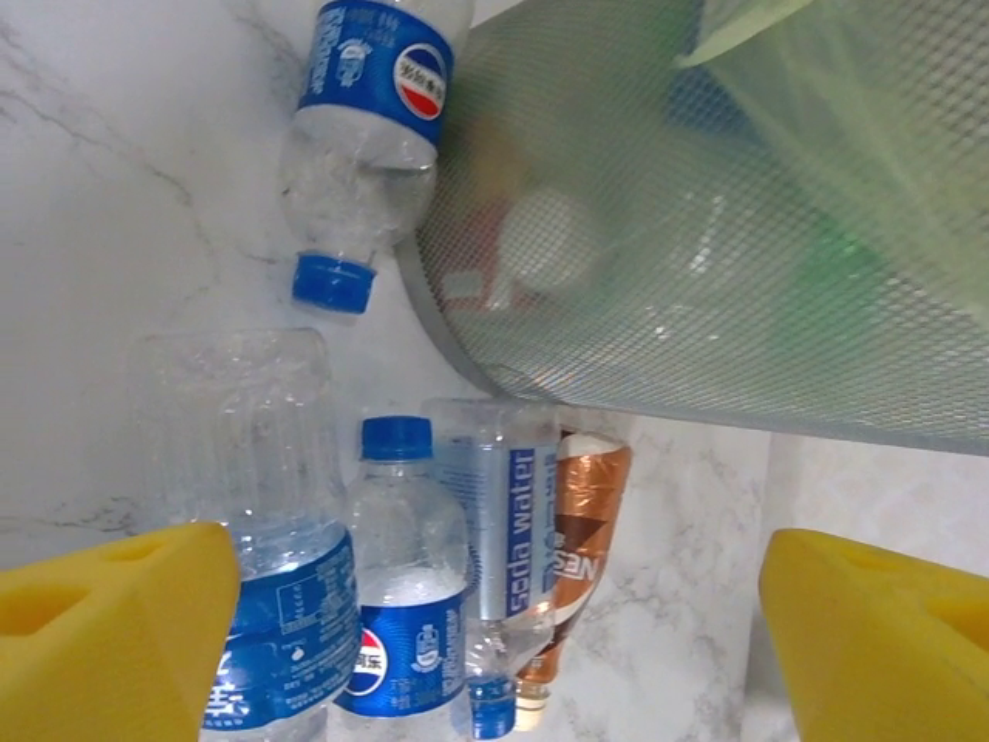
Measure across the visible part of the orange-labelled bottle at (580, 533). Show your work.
Physical size ≈ 13.7 cm
Edges: (554, 678), (598, 435)
Size in the image = √((598 − 554)² + (678 − 435)²) = 247 px
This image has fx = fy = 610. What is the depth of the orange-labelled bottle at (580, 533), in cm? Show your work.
Distance = focal length × physical size / size in the image = 610 × 13.7 / 247 = 33.8 cm
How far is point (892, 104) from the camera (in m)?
0.141
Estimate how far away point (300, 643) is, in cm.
18.5
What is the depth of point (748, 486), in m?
0.672
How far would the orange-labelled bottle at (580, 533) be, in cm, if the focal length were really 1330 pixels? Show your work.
Distance = focal length × physical size / size in the image = 1330 × 13.7 / 247 = 73.8 cm
